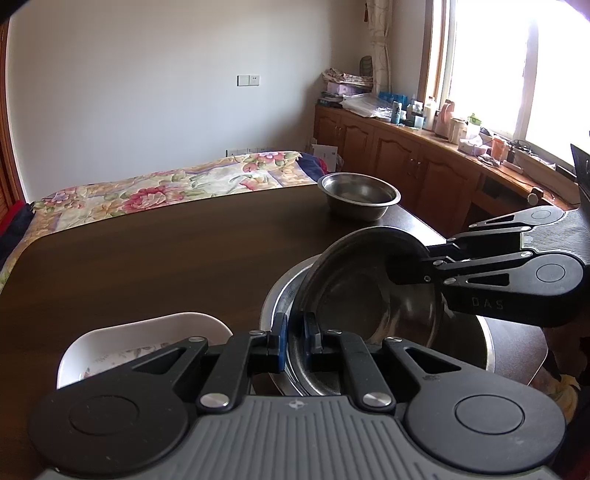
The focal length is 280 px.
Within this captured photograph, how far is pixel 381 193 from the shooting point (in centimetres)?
44.9

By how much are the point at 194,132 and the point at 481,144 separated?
1.958m

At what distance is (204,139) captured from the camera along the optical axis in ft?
6.364

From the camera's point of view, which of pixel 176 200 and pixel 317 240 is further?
pixel 176 200

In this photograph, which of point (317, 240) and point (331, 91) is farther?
point (331, 91)

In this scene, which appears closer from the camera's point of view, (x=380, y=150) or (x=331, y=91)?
(x=380, y=150)

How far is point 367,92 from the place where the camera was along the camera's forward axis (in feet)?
6.252

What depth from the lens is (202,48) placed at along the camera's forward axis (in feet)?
4.908

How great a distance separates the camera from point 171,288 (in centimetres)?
27.6

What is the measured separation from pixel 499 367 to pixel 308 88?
93.74 inches

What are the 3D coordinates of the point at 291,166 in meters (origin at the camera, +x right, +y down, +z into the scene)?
(-0.035, -0.455, 1.353)

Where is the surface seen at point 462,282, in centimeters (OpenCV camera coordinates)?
(9.3, 1.5, 13.5)

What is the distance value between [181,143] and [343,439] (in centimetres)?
224.2

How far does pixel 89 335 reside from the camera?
170mm

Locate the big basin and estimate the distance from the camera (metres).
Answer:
(476,340), 0.162 metres

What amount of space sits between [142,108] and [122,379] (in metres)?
2.179

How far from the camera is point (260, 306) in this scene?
268 mm

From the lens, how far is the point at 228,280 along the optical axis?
295mm

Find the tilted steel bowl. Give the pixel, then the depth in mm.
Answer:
(372,299), 199 mm
